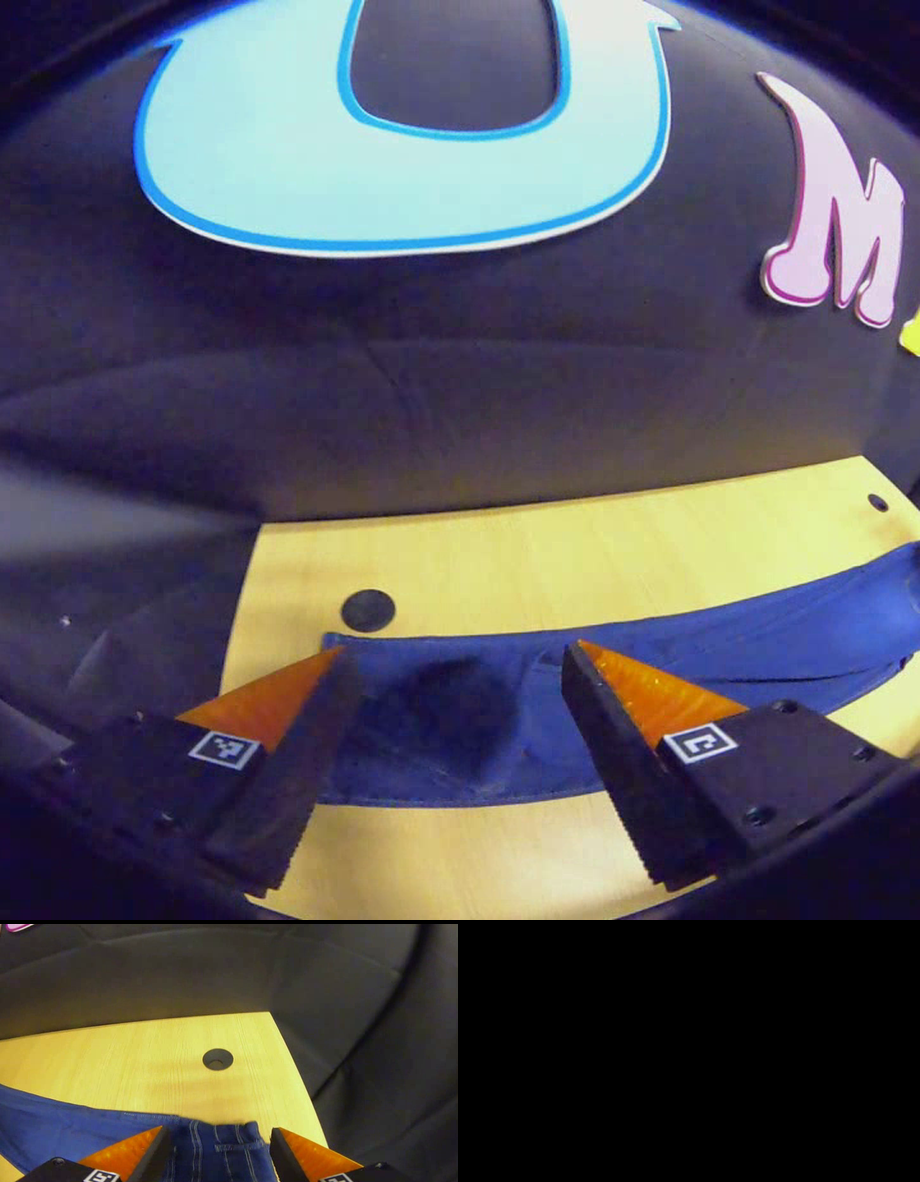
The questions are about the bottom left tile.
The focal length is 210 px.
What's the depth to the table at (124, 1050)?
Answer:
Approximately 0.339 metres.
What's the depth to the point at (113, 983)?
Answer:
Approximately 0.302 metres.
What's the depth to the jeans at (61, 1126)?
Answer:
Approximately 0.216 metres.
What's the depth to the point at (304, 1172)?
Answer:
Approximately 0.086 metres.
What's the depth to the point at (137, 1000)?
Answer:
Approximately 0.348 metres.
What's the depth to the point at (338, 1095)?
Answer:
Approximately 0.538 metres.
